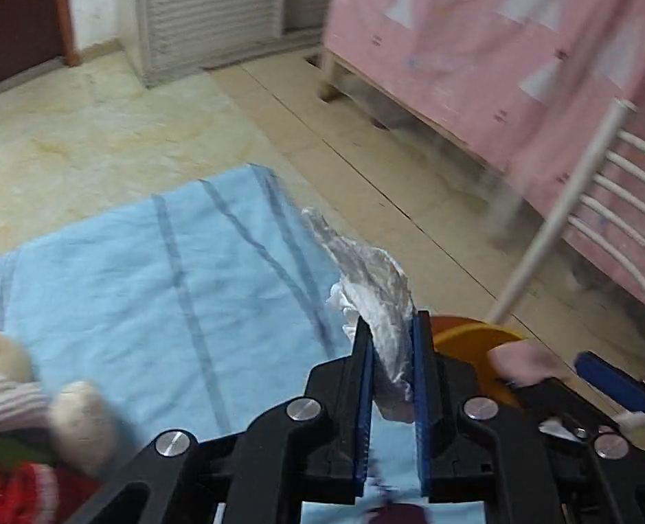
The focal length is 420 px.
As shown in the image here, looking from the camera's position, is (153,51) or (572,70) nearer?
(572,70)

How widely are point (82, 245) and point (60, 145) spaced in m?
1.599

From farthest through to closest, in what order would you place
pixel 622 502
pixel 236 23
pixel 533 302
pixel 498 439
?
pixel 236 23 > pixel 533 302 > pixel 498 439 > pixel 622 502

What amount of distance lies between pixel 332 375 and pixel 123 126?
184.2 centimetres

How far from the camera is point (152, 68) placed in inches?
68.48

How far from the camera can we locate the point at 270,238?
330mm

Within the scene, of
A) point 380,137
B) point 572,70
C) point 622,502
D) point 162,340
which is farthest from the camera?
point 380,137

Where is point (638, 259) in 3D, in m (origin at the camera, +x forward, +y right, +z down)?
(0.915, 0.851, 0.011)

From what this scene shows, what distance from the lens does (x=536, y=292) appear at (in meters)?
1.233

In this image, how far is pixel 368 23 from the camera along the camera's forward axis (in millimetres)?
1363

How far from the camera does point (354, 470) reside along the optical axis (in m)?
0.069

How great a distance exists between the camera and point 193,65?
1862 mm

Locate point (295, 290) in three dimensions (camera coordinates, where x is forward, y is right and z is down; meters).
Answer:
(0.302, -0.020, 0.021)

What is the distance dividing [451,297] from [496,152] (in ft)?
1.526

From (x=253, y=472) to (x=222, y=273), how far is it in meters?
0.252

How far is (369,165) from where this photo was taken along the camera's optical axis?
5.094 ft

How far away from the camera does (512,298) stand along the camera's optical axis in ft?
2.068

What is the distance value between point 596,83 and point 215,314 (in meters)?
1.117

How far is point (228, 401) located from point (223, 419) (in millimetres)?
13

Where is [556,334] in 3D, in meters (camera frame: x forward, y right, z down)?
(1.141, 0.705, 0.237)

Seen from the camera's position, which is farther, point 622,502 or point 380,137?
point 380,137

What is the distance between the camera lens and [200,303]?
0.959 ft

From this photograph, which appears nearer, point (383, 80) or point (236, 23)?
point (383, 80)
